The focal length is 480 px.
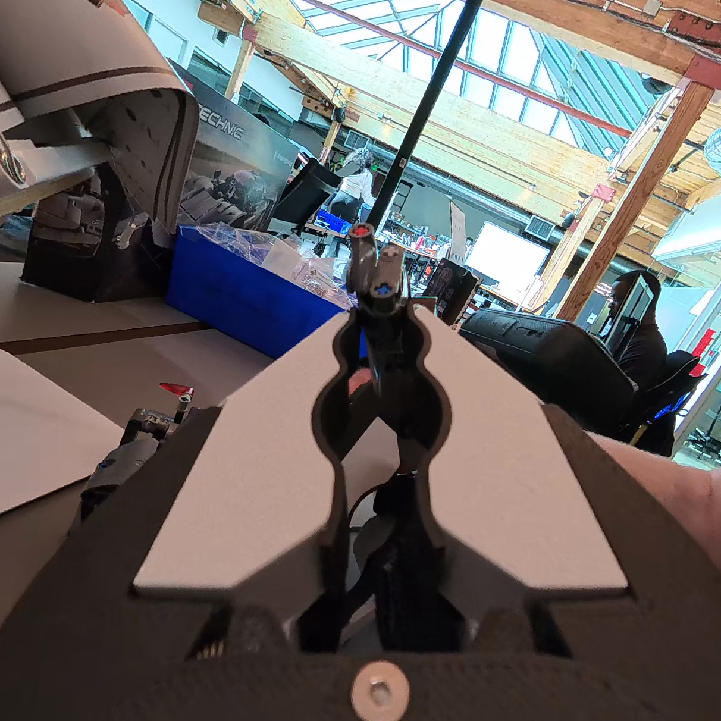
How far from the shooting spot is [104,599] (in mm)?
63

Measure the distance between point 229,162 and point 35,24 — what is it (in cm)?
49.5

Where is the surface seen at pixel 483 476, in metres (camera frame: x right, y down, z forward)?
(0.021, 0.019, 0.078)

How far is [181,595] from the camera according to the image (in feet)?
0.209

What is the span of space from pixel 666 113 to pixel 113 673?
16.590 ft

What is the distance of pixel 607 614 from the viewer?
0.192 feet

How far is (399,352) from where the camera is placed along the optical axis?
0.142 m

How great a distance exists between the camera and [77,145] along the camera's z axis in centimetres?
24.6

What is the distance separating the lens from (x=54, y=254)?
1.671 ft

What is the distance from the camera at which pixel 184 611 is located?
0.203 feet

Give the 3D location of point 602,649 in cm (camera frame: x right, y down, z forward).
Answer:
(2.9, 3.4, 5.5)

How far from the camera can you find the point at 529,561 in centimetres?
6.5

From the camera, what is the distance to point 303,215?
2.755 m

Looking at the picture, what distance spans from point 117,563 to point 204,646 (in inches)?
0.70

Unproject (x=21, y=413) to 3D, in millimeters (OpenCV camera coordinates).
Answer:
(-218, 34, 324)
